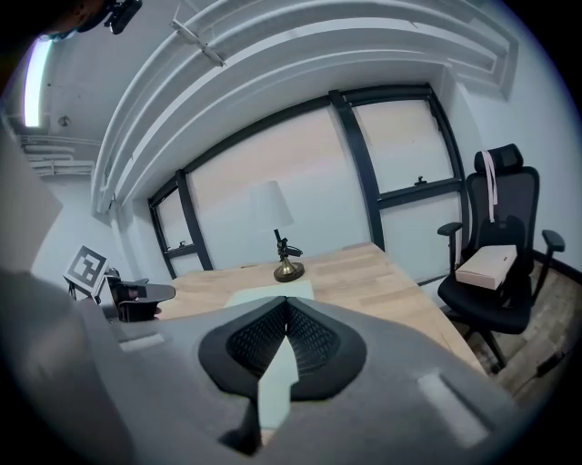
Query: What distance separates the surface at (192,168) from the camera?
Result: The surface at (192,168) appears at a camera distance of 116.5 centimetres.
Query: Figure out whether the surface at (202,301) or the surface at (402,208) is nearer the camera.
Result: Between the surface at (402,208) and the surface at (202,301), the lens is nearest to the surface at (202,301).
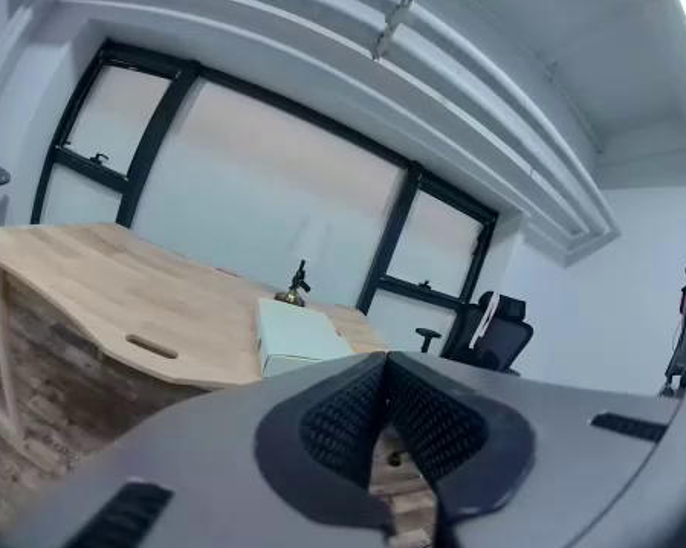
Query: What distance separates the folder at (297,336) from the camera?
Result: The folder at (297,336) appears at a camera distance of 58.7 centimetres.
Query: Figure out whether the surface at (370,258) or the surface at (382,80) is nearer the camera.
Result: Between the surface at (382,80) and the surface at (370,258), the lens is nearest to the surface at (382,80).
